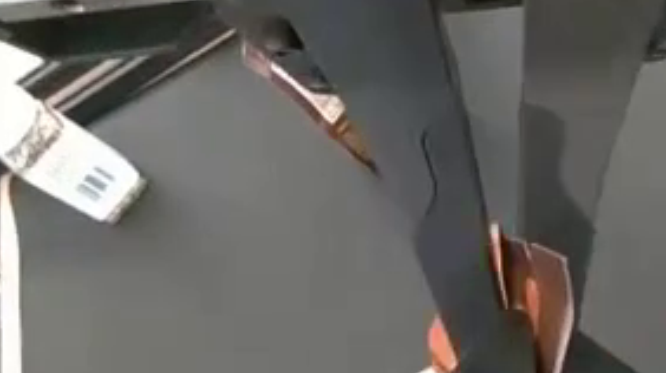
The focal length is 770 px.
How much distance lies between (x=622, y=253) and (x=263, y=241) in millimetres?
225

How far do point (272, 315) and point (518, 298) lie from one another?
36.2 cm

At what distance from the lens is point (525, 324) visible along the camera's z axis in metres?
0.10

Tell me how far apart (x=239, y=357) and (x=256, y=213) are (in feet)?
0.31

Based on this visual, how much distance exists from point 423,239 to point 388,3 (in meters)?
0.03

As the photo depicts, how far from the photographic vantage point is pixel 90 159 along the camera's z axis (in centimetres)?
53.4

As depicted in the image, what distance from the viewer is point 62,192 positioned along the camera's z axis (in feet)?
1.75

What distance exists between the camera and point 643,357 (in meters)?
0.34

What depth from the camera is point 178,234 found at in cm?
53.3

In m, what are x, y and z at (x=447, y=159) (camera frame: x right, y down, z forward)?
(0.017, -0.004, 0.111)

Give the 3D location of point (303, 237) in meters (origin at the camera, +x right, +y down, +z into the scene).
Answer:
(-0.016, 0.031, 0.476)

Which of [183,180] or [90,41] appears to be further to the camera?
[183,180]

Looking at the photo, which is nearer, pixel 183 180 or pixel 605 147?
pixel 605 147

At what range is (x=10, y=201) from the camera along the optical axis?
0.65 meters

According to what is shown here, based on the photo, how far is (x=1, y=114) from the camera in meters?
0.51

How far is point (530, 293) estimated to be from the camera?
105mm

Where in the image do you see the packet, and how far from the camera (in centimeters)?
(525, 282), 10.8 centimeters
